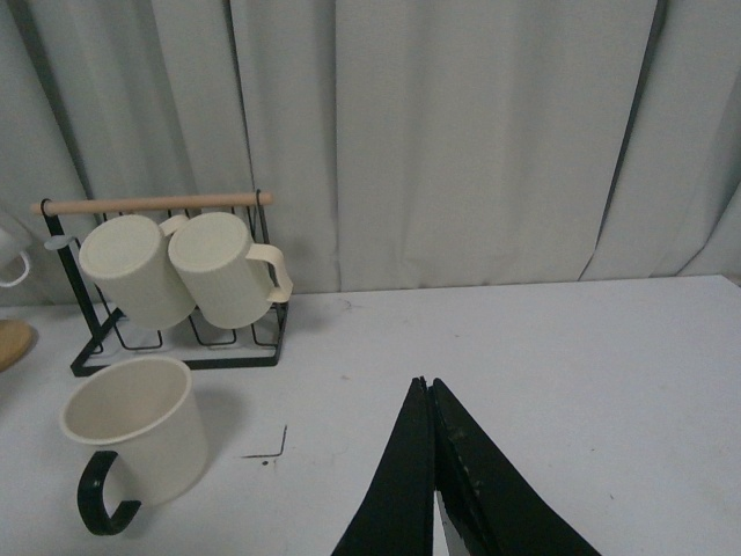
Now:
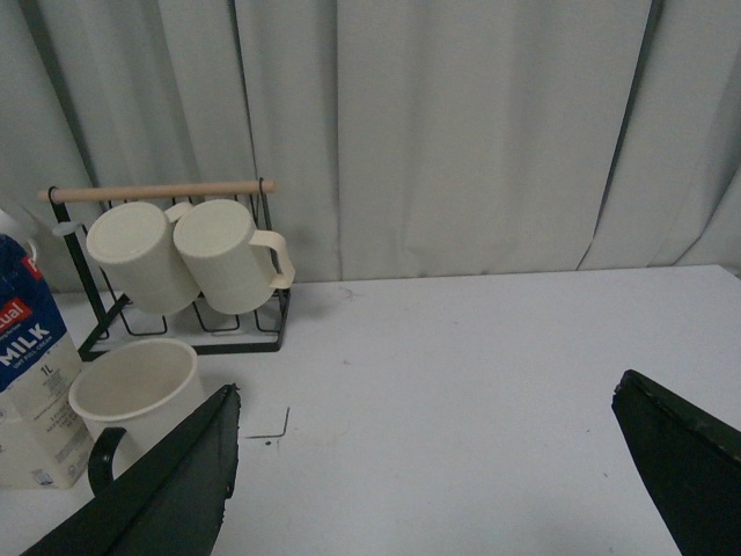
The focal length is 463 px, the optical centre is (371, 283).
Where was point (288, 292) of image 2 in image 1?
[286, 305]
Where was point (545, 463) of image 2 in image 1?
[550, 484]
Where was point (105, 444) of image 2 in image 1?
[96, 469]
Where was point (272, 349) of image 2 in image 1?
[270, 363]
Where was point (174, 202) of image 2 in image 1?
[169, 214]
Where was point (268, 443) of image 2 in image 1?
[264, 462]
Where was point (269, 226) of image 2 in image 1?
[266, 238]
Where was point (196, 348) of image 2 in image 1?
[191, 364]
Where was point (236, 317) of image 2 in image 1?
[233, 331]
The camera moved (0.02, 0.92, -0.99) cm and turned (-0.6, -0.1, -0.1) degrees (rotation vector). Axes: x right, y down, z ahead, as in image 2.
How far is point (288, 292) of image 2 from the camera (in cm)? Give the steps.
Match in image 1: (286, 305)
Lens distortion: small
With the camera's turn undone = (286, 305) rotated by (0.6, 0.1, 0.1) degrees = (287, 300)
Disparity in y = 300 - 292 = 8 px, too small to triangulate
Depth ≈ 62.7 cm
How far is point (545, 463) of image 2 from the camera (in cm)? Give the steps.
Match in image 1: (550, 484)
Lens distortion: small
With the camera's turn undone = (550, 484) rotated by (0.6, 0.1, 0.1) degrees = (550, 479)
Disparity in y = 479 - 463 = 16 px
Pixels from centre = 479 - 283 = 196 px
Depth = (focal length × move down - pixels from centre × move ahead) / disparity = (463 × 0.92 - 196 × (-0.99)) / 16 = (425.96 - (-194.04)) / 16 = 620 / 16 = 38.8 cm
